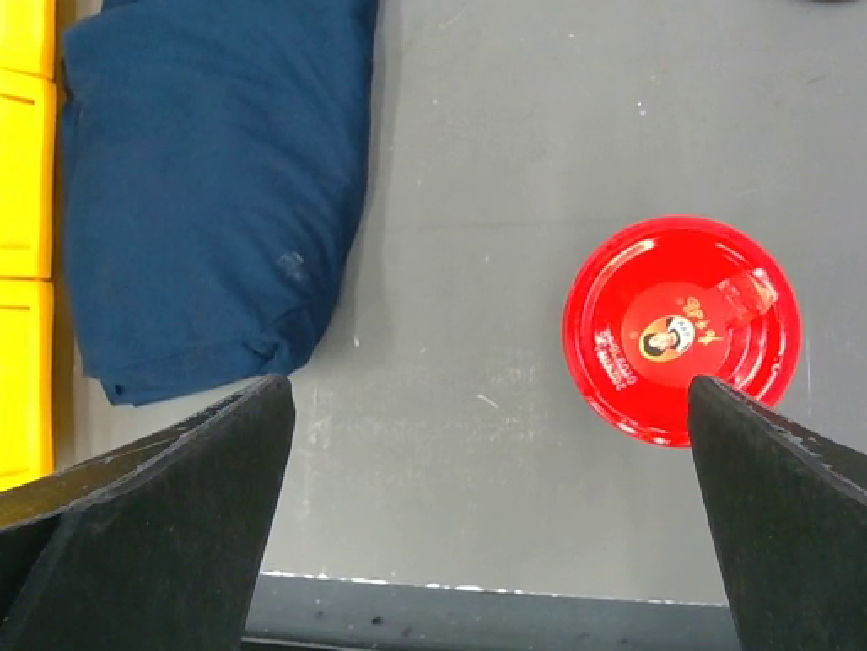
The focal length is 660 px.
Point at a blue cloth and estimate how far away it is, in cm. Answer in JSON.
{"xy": [215, 118], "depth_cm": 34.2}
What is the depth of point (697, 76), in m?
0.330
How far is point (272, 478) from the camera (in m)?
0.134
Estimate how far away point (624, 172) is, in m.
0.332
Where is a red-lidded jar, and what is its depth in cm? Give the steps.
Pixel: (680, 299)
Edge pixels: (573, 377), (785, 276)
Size in pixels = sqrt((785 - 573)**2 + (377 - 276)**2) = 235 px
True size ~ 6.5 cm
Depth = focal length * true size / size in pixels = 660 * 6.5 / 235 = 18.3 cm
